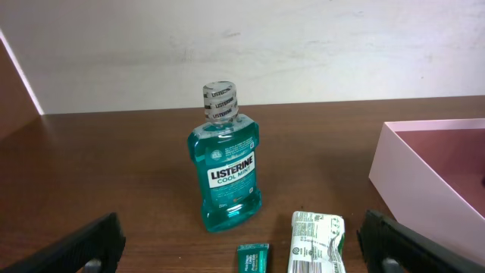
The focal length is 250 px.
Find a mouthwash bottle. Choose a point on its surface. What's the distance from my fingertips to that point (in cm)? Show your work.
Where the fingertips would meet: at (240, 224), depth: about 9.5 cm
Mouthwash bottle: at (223, 141), depth: about 23.8 cm
Ahead = object depth - fingertip depth = 23.8 - 9.5 = 14.3 cm
Right of the fingertips: about -1.8 cm
Down from the fingertips: about -2.9 cm
Total distance = sqrt(ahead^2 + right^2 + down^2) = sqrt(14.3^2 + (-1.8)^2 + (-2.9)^2) = 14.7 cm
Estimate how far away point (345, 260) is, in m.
0.256
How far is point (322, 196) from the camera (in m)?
0.339
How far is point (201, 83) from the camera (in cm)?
59.8
